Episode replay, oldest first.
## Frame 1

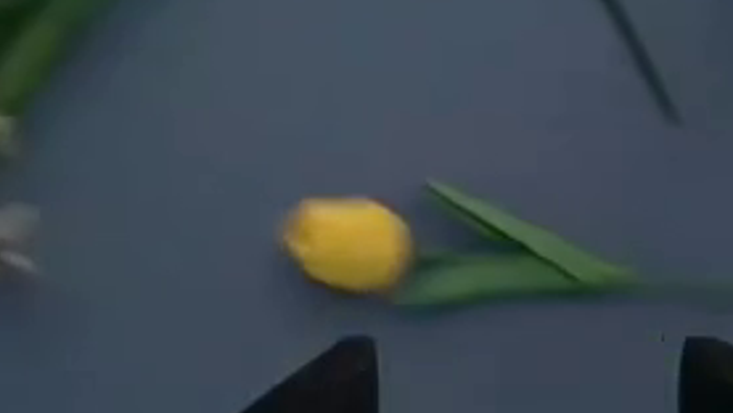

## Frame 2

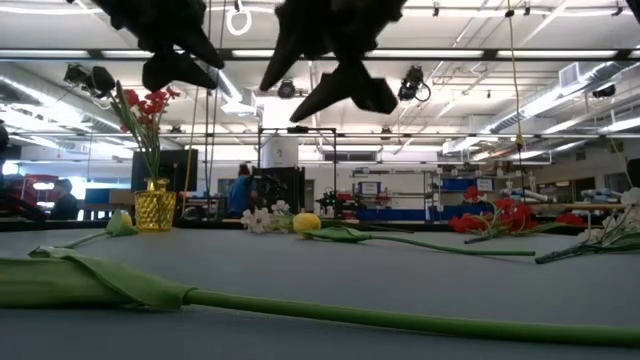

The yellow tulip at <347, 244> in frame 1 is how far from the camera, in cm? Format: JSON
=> {"result_cm": 32.6}
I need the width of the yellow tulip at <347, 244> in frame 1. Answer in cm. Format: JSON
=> {"result_cm": 5.0}
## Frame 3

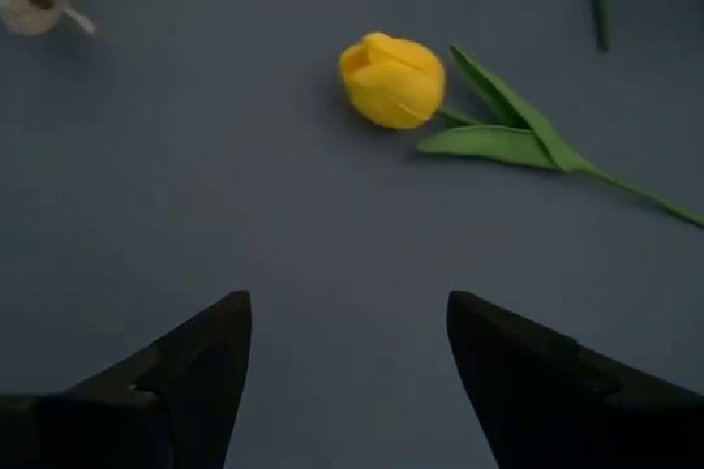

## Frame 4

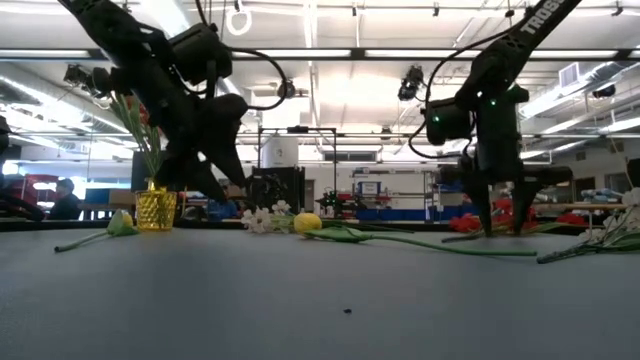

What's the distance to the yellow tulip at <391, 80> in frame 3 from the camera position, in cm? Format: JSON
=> {"result_cm": 16.3}
